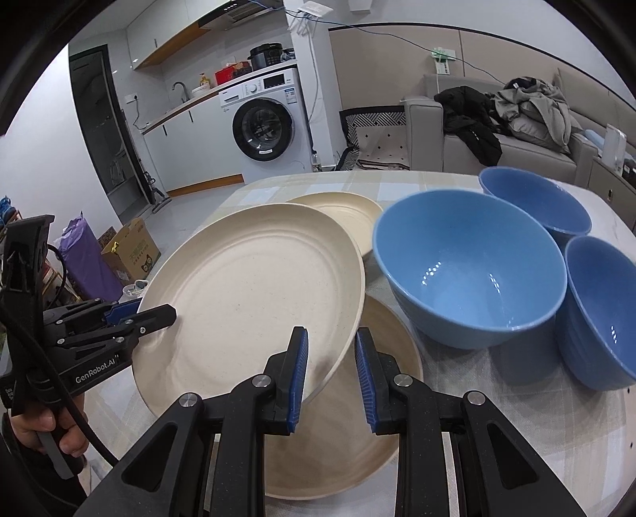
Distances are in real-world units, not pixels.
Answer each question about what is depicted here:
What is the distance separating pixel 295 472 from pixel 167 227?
2.46m

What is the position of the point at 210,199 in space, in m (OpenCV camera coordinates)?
(-1.215, -0.753, 2.195)

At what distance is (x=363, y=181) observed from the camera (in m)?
0.52

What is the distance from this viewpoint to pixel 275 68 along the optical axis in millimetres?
1310

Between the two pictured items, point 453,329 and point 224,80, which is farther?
point 224,80

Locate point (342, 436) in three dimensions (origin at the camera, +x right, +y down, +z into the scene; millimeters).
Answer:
(10, 128, 161)

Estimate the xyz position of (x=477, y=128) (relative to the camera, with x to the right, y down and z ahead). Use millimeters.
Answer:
(925, -904, 1107)

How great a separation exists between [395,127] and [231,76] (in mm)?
1731

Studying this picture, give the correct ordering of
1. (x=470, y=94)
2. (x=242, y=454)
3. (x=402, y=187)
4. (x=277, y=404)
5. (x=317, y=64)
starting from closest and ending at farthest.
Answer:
(x=242, y=454)
(x=277, y=404)
(x=402, y=187)
(x=470, y=94)
(x=317, y=64)

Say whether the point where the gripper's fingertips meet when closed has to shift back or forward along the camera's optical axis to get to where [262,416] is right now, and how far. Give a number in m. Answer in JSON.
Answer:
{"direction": "back", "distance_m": 0.066}

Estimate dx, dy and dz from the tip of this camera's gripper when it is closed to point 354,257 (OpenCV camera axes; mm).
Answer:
(14, -46, 19)

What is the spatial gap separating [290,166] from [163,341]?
6.559 feet

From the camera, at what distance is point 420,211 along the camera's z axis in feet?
0.82

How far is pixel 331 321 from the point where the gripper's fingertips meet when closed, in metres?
0.02

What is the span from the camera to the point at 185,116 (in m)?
1.81

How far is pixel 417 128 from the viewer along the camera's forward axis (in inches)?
47.88

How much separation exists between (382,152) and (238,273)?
250.7 cm

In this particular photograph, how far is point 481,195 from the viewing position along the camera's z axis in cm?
22.8

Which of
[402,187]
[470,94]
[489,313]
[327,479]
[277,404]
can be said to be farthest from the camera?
[470,94]

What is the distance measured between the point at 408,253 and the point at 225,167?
2.52m

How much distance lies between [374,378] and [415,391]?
1.6 cm

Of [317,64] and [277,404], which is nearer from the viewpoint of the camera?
[277,404]

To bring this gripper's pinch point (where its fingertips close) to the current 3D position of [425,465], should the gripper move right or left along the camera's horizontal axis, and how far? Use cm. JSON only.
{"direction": "right", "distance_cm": 2.1}

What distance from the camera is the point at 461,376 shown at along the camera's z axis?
18.0 cm

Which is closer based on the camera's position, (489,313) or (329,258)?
(329,258)

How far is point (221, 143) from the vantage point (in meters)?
2.00

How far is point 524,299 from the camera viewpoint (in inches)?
6.98
